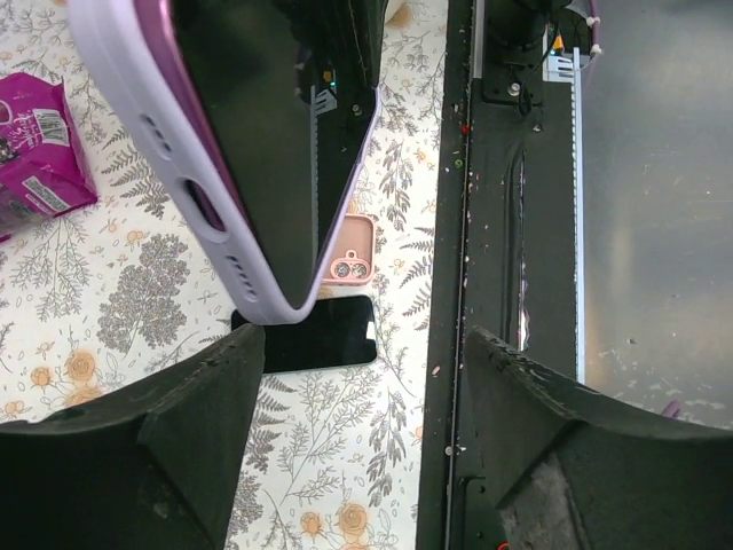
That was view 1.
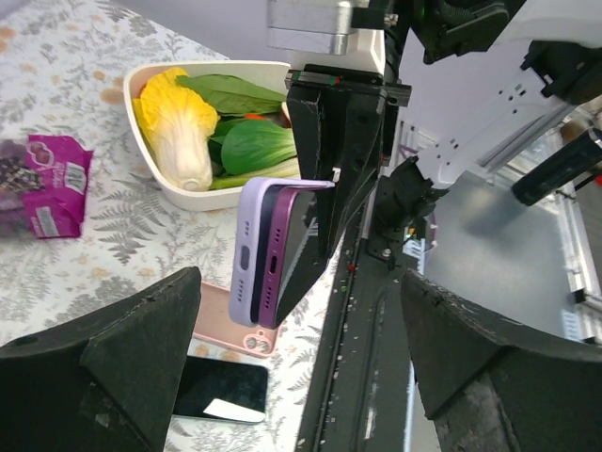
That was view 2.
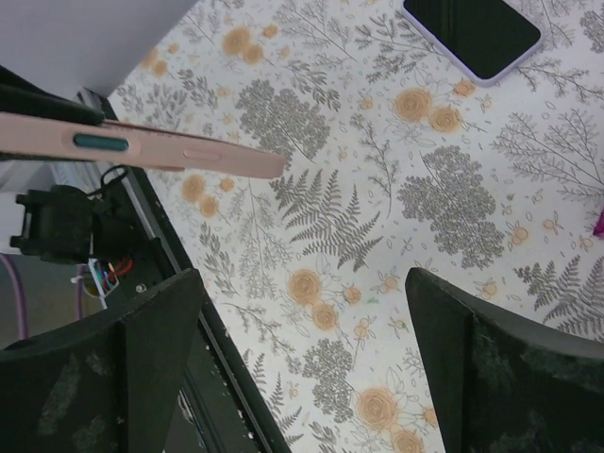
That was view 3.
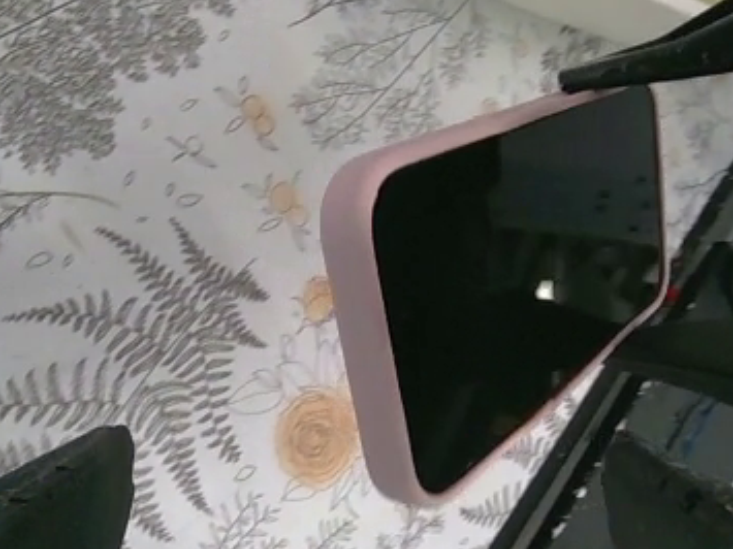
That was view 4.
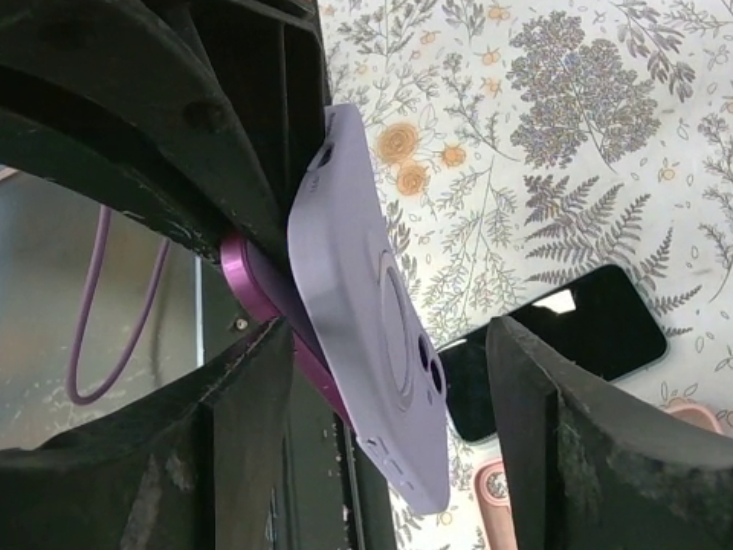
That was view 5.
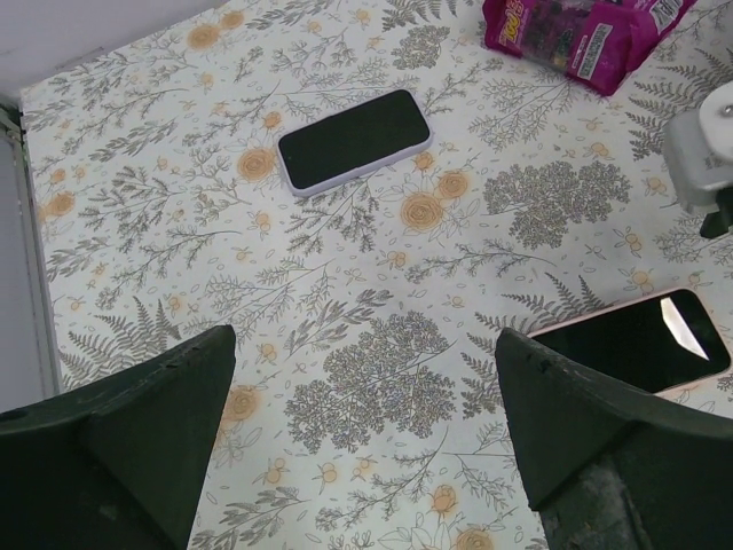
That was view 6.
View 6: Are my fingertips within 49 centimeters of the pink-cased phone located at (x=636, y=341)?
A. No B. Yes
B. Yes
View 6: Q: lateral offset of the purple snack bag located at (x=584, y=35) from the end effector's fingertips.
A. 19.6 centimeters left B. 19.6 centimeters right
B. 19.6 centimeters right
